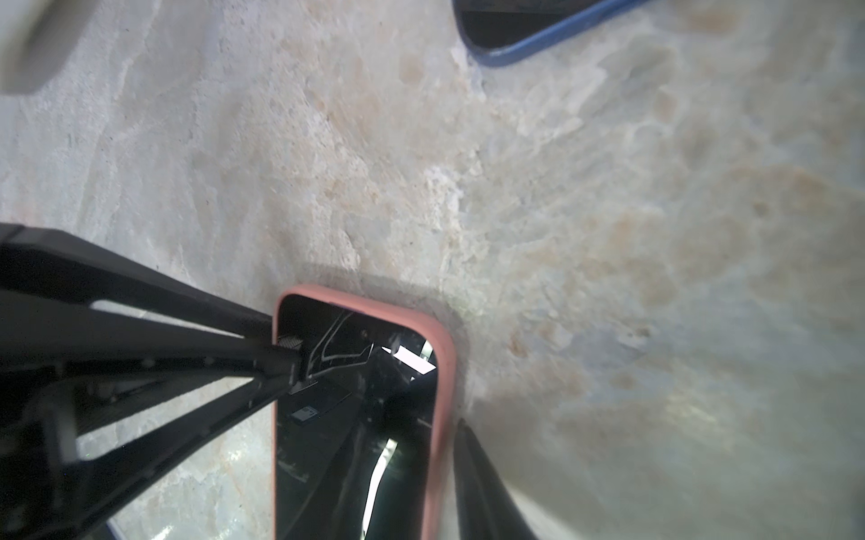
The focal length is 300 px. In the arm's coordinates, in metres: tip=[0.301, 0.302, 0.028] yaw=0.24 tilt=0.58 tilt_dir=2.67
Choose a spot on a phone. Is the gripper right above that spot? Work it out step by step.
Phone: pixel (343, 488)
Where the gripper would land: (412, 435)
Offset right in the picture: about -0.001 m
Offset up in the picture: about 0.008 m (measured in the arm's xy plane; from this camera angle, the point appears below the landing spot)
Picture right, in the arm's axes = (cos(yaw), sin(yaw)) = (cos(0.24), sin(0.24)) = (0.971, 0.238)
Picture up, in the arm's axes = (-sin(yaw), cos(yaw)) = (-0.238, 0.971)
Move = offset right * picture right + offset up * picture up = -0.001 * (0.971, 0.238) + 0.008 * (-0.238, 0.971) = (-0.003, 0.008) m
Goal = tip + move = (0.301, 0.302) + (-0.003, 0.008) = (0.298, 0.310) m
Length of the move = sqrt((-0.003)^2 + 0.008^2) = 0.009 m
Lined up (within 0.02 m)? 0.009 < 0.02, so yes
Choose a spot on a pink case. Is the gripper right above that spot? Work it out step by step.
Pink case: pixel (412, 319)
Where the gripper would land: (412, 435)
Offset right in the picture: about 0.001 m
Offset up in the picture: about 0.037 m
Picture right, in the arm's axes = (cos(yaw), sin(yaw)) = (cos(0.24), sin(0.24)) = (0.971, 0.238)
Picture up, in the arm's axes = (-sin(yaw), cos(yaw)) = (-0.238, 0.971)
Move = offset right * picture right + offset up * picture up = 0.001 * (0.971, 0.238) + 0.037 * (-0.238, 0.971) = (-0.008, 0.036) m
Goal = tip + move = (0.301, 0.302) + (-0.008, 0.036) = (0.293, 0.338) m
Length of the move = sqrt((-0.008)^2 + 0.036^2) = 0.037 m
Lined up (within 0.02 m)? 0.037 >= 0.02, so no
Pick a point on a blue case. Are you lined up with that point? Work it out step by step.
Blue case: pixel (493, 60)
Where the gripper would land: (412, 435)
Offset right in the picture: about 0.022 m
Offset up in the picture: about 0.104 m
Picture right, in the arm's axes = (cos(yaw), sin(yaw)) = (cos(0.24), sin(0.24)) = (0.971, 0.238)
Picture up, in the arm's axes = (-sin(yaw), cos(yaw)) = (-0.238, 0.971)
Move = offset right * picture right + offset up * picture up = 0.022 * (0.971, 0.238) + 0.104 * (-0.238, 0.971) = (-0.003, 0.106) m
Goal = tip + move = (0.301, 0.302) + (-0.003, 0.106) = (0.298, 0.408) m
Length of the move = sqrt((-0.003)^2 + 0.106^2) = 0.106 m
Lined up (within 0.02 m)? 0.106 >= 0.02, so no
